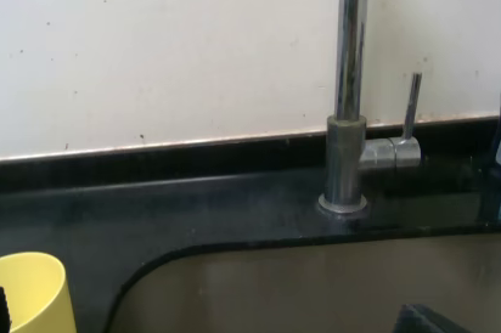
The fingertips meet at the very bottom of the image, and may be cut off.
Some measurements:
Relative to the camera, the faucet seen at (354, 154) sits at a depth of 383 mm.
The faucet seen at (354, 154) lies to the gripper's right.
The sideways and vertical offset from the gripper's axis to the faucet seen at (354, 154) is 142 mm right and 87 mm down.
